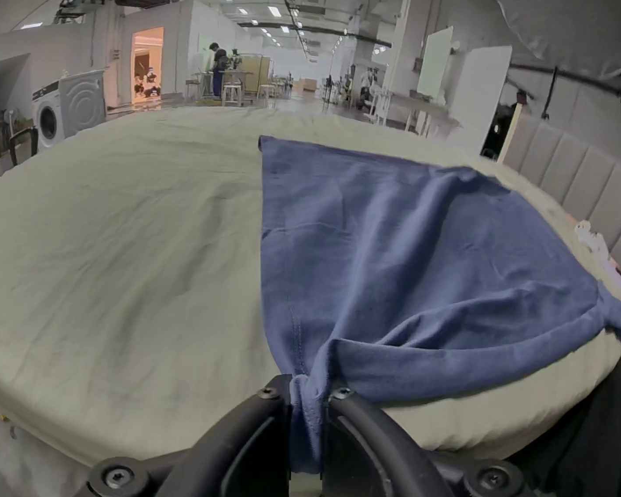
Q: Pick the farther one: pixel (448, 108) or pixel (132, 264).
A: pixel (448, 108)
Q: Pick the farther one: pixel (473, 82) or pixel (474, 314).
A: pixel (473, 82)
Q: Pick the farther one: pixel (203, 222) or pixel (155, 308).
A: pixel (203, 222)
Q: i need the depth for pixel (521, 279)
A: 20.8 centimeters
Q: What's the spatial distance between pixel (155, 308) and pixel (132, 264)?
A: 5.3 centimeters
